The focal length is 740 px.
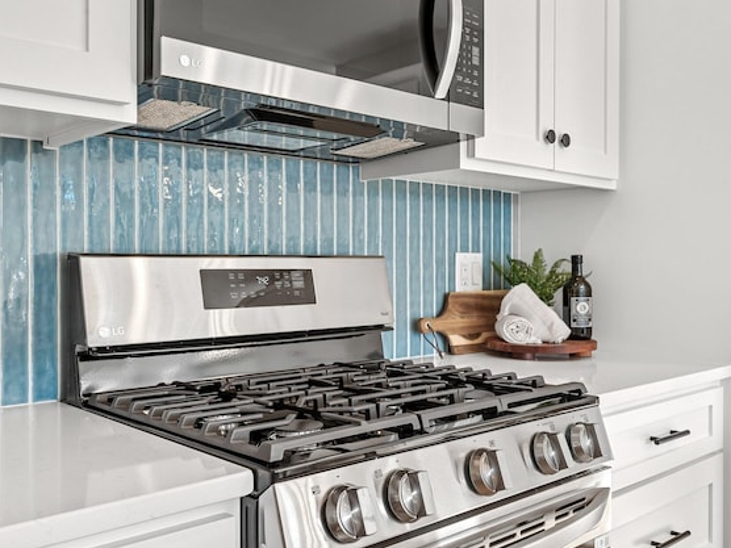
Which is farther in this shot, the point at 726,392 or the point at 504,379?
the point at 726,392

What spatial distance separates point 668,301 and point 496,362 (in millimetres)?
534

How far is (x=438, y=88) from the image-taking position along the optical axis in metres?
1.51

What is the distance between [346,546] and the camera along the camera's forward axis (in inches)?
37.7

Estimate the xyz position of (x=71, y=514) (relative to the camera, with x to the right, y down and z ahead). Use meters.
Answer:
(-0.31, 0.25, 0.76)

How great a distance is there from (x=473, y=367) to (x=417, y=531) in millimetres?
838

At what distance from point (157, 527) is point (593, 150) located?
1.63m

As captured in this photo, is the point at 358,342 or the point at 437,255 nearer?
the point at 358,342

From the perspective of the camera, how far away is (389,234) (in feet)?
6.55

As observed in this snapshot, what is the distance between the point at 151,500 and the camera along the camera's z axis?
83 cm

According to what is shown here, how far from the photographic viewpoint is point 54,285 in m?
1.38

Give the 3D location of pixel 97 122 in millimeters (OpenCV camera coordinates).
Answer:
(-436, -247, 1190)

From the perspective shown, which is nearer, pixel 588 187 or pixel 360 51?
pixel 360 51

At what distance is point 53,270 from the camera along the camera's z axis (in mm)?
1383

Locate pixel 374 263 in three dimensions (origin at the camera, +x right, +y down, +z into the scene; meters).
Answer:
(0.02, -0.03, 1.84)

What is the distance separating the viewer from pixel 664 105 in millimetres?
2090

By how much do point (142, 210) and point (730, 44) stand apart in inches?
61.6

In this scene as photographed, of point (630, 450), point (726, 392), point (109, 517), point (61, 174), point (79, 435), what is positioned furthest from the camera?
point (726, 392)

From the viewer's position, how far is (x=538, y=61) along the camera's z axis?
188 centimetres

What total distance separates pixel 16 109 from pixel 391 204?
109 cm

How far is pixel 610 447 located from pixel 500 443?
15.7 inches

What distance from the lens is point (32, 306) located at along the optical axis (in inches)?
53.3

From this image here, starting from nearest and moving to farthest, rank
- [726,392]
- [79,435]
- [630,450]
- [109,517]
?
[109,517], [79,435], [630,450], [726,392]
